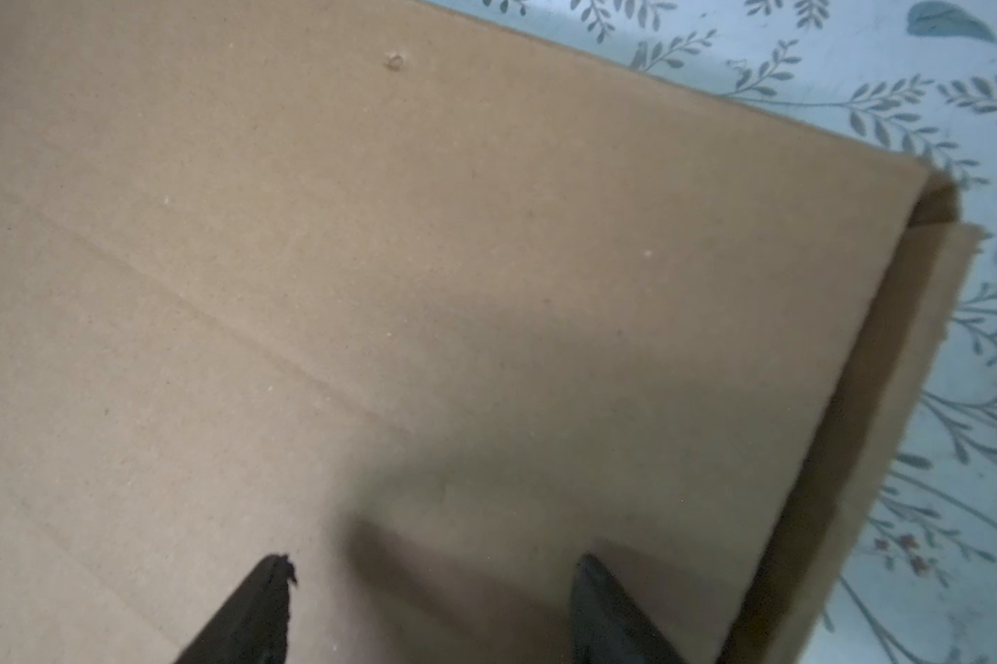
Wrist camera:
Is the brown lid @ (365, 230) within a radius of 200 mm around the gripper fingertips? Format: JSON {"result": true}
